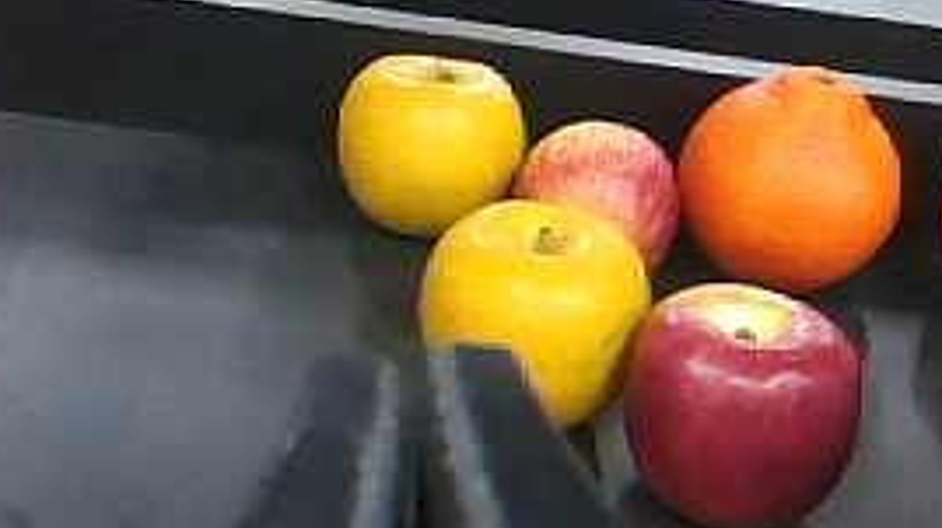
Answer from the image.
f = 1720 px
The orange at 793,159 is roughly 9 cm across.
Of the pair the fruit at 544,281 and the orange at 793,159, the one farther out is the orange.
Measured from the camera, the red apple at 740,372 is 58 cm away.
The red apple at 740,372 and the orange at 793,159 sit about 17 cm from each other.
